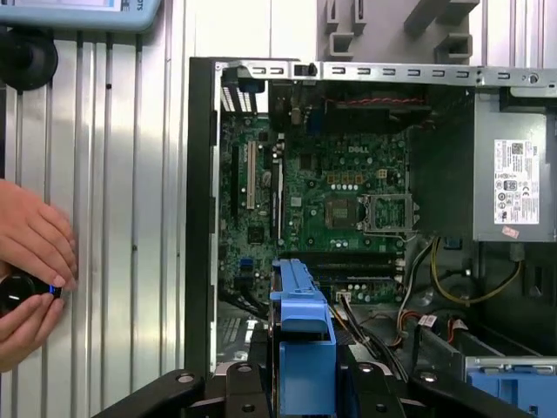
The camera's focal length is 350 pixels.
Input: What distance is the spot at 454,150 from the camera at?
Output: 35.0 centimetres
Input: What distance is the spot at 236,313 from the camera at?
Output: 45.7 centimetres
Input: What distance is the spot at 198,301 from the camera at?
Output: 29.3 centimetres
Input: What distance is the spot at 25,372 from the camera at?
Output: 46.1 centimetres
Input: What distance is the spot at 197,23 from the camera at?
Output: 47.2 centimetres
